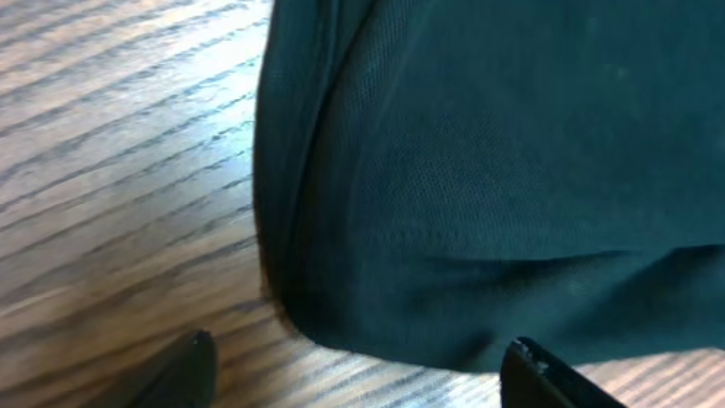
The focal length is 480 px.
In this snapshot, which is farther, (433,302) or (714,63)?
(714,63)

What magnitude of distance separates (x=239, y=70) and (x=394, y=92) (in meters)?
0.039

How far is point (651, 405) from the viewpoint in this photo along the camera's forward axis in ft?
0.466

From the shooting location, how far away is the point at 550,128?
0.434ft

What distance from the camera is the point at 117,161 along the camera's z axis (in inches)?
4.27

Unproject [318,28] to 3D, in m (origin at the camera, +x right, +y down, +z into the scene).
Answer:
(-0.011, -0.045, 0.120)

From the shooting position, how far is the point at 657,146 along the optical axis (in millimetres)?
141

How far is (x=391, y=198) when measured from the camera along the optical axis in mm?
117

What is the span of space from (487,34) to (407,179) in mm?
47

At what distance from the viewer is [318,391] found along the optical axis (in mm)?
117

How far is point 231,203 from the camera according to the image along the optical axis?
0.375ft

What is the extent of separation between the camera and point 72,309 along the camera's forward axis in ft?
0.341

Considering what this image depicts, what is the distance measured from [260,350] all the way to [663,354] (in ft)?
0.395

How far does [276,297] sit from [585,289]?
8.4cm

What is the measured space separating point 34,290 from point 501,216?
111mm

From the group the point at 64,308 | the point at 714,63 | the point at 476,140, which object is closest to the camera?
the point at 64,308

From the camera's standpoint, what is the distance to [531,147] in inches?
5.13

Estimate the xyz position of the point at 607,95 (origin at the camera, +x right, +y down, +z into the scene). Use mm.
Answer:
(72, -32, 137)

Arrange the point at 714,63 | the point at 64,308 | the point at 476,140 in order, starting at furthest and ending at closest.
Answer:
the point at 714,63 > the point at 476,140 > the point at 64,308

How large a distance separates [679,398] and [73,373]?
16.6 centimetres

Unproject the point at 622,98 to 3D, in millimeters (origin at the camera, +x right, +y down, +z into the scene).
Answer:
(77, -31, 138)

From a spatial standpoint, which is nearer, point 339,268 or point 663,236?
point 339,268

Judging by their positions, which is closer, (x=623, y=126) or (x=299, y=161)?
(x=299, y=161)
